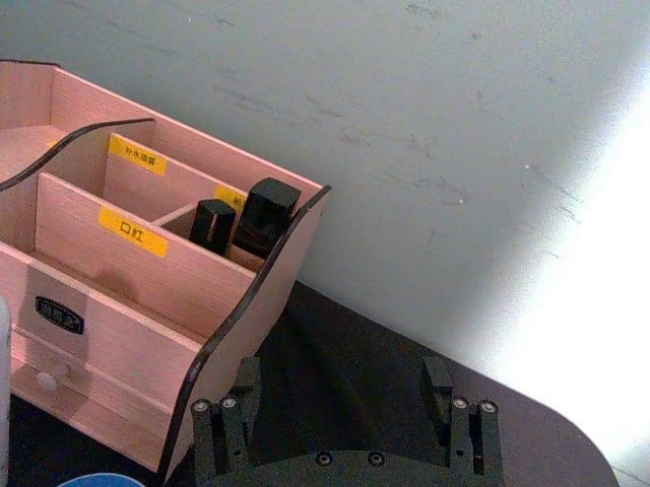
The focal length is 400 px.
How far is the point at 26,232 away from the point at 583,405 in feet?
1.727

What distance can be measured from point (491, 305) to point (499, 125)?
178 millimetres

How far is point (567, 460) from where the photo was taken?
35.7 centimetres

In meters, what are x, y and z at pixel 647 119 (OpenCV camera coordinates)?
(0.257, -0.099, 0.313)

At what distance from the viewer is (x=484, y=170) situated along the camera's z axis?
0.362 metres

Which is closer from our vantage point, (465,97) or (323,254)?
(465,97)

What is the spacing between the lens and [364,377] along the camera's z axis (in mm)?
347

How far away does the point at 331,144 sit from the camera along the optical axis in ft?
1.294

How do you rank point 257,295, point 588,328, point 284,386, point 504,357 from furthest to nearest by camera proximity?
1. point 504,357
2. point 588,328
3. point 284,386
4. point 257,295

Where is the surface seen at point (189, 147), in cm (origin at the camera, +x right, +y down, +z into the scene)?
(-11.5, -8.3, 34.3)

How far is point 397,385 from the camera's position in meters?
0.356

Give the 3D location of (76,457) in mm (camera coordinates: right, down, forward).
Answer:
(-136, 118, 219)

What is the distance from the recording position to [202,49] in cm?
39.7

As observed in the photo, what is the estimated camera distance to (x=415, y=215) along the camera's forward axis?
1.296 feet

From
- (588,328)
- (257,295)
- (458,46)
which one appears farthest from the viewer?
(588,328)

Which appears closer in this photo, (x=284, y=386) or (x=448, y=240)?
(x=284, y=386)

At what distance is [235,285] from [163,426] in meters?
0.090

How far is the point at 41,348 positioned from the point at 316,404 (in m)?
0.186

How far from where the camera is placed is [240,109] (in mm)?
409

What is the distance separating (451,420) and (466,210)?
0.922ft

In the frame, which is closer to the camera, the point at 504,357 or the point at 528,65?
the point at 528,65

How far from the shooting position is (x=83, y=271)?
273 mm

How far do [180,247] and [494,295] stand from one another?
307 millimetres
